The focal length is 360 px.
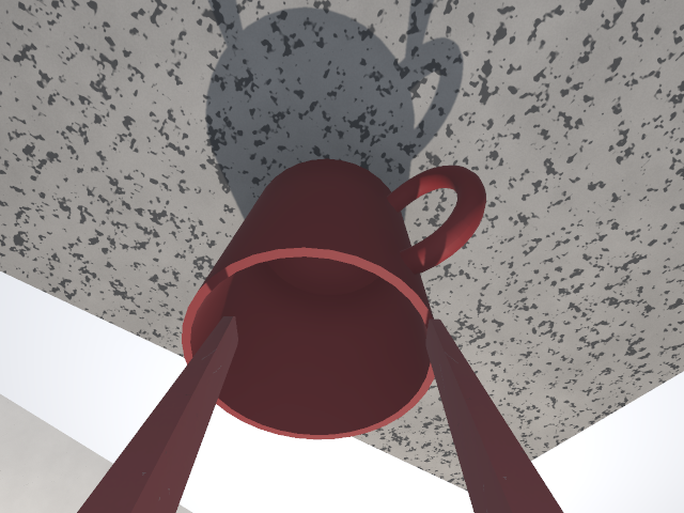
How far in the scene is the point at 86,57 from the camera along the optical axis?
17.1 cm

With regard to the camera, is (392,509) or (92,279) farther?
(392,509)

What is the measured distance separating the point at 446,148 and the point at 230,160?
0.115m

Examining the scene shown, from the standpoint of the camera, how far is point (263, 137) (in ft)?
0.615

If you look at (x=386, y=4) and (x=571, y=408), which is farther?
(x=571, y=408)

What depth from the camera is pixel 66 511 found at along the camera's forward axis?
0.438m

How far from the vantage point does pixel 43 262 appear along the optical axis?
0.752 feet

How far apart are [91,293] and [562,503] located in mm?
457

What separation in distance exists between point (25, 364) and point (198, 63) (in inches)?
10.65

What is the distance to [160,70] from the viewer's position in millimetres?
173

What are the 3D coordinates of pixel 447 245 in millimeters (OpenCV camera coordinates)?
(34, -4, 117)

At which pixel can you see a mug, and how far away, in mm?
(329, 313), 214 mm

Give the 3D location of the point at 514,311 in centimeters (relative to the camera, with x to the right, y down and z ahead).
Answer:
(11.5, 3.7, 23.9)

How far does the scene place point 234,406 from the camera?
14.1 centimetres

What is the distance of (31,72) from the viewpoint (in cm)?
17.5

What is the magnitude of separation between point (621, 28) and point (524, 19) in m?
0.044

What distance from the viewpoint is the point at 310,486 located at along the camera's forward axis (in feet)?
1.149

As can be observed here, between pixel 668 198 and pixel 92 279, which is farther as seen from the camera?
pixel 92 279
